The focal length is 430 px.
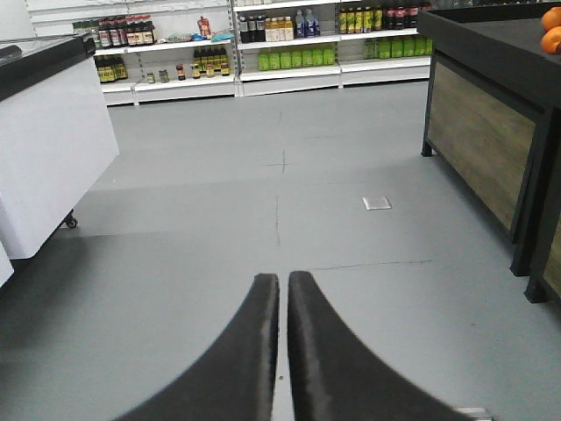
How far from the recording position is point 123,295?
5.299 ft

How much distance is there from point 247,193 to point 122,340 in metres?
1.029

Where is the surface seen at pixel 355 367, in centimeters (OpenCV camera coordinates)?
(1.3, 2.9, 7.4)

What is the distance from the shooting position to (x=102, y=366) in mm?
1327

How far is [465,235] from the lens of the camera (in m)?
1.759

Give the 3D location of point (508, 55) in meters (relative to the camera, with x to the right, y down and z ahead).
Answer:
(0.685, -0.422, 1.302)

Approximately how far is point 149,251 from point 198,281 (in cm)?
33.5

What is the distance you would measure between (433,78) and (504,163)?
2.798ft

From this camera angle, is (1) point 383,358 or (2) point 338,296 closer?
(1) point 383,358

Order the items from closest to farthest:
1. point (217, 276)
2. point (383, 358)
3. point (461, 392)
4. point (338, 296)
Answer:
1. point (461, 392)
2. point (383, 358)
3. point (338, 296)
4. point (217, 276)

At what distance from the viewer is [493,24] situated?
2.054 metres

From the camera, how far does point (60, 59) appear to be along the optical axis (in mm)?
1513

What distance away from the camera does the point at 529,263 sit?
4.849 feet

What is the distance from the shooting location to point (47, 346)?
1420mm

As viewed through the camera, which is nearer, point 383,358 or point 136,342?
point 383,358

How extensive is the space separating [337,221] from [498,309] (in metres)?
0.746

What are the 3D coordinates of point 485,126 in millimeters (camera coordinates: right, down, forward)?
(788, -270, 1669)

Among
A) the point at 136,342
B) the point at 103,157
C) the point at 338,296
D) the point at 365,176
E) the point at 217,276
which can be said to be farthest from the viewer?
the point at 365,176

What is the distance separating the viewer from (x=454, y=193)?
2.077m

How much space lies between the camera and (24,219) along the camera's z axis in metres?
1.263

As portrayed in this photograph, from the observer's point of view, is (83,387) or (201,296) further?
(201,296)

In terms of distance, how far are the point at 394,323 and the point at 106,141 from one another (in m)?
1.347

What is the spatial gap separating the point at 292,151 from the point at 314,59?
1.642m
